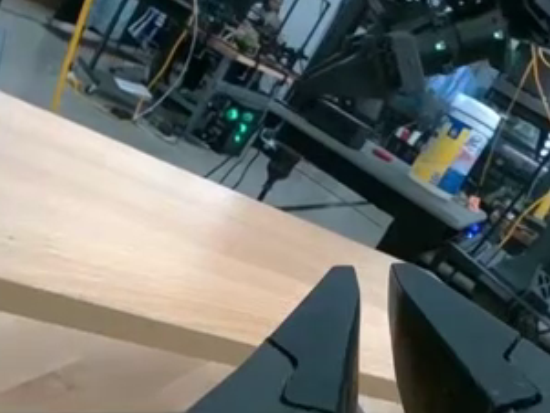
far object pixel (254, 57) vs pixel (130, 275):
Pixel (254, 57)
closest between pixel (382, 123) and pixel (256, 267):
Pixel (256, 267)
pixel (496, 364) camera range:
66 mm
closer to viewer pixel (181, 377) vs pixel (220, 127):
Pixel (181, 377)
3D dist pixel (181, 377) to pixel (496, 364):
421 mm
